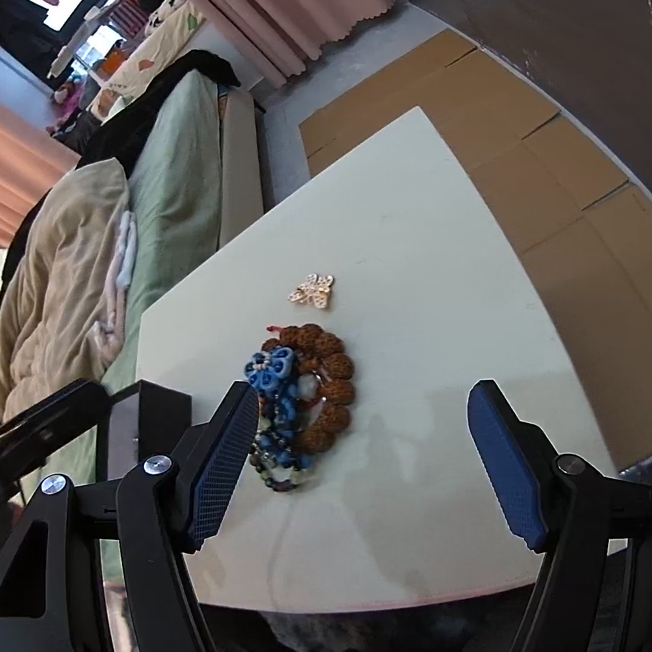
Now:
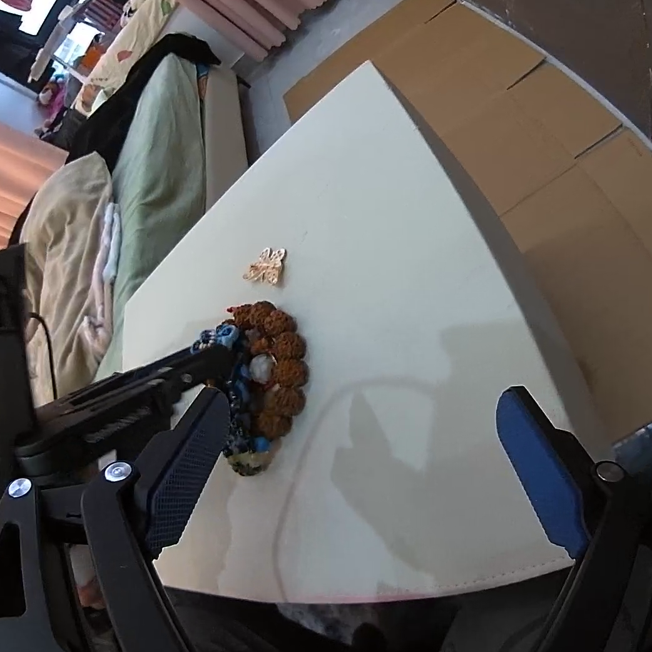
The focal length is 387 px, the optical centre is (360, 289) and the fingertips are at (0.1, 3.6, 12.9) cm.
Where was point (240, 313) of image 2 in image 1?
[287, 334]
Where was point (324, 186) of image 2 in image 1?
[375, 220]
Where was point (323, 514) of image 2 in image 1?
[352, 529]
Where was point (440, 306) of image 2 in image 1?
[486, 340]
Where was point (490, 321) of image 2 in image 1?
[532, 356]
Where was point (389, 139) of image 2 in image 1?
[440, 183]
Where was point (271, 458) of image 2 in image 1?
[311, 474]
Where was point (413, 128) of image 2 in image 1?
[461, 171]
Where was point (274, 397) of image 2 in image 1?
[321, 414]
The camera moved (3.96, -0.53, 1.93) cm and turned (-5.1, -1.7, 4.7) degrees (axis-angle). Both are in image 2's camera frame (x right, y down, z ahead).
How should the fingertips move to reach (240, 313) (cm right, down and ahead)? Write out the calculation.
Match in image 1: (287, 334)
Lens distortion: small
With the camera's turn undone = (287, 334) rotated by (5.1, 1.7, -4.7) degrees = (302, 305)
Parallax in x = 302 - 240 = 62 px
Pixels from centre = 302 - 360 = -58 px
Depth = (focal length · move right - pixels from centre · move ahead) / parallax = (387 · 3.96 - (-58) · 1.93) / 62 = (1532.52 - (-111.94)) / 62 = 1644.46 / 62 = 26.5 cm
Right of the camera ≈ -8.5 cm
Down from the camera ≈ 1.7 cm
Offset = (right, down, depth) - fingertips = (-8.5, 1.7, 26.5) - (0.1, 3.6, 12.9) = (-8.6, -1.9, 13.6) cm
If I closed now, would that point be between the fingertips? no
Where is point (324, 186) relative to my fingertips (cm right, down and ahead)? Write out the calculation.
Match in image 1: (375, 220)
Lens distortion: small
With the camera's turn undone = (375, 220) rotated by (5.1, 1.7, -4.7) degrees = (380, 182)
Parallax in x = 380 - 324 = 56 px
Pixels from centre = 380 - 360 = 20 px
Depth = (focal length · move right - pixels from centre · move ahead) / parallax = (387 · 3.96 - 20 · 1.93) / 56 = (1532.52 - 38.6) / 56 = 1493.92 / 56 = 26.7 cm
Right of the camera ≈ -2.5 cm
Down from the camera ≈ -7.3 cm
Offset = (right, down, depth) - fingertips = (-2.5, -7.3, 26.7) - (0.1, 3.6, 12.9) = (-2.6, -10.9, 13.8) cm
If I closed now, would that point be between the fingertips? no
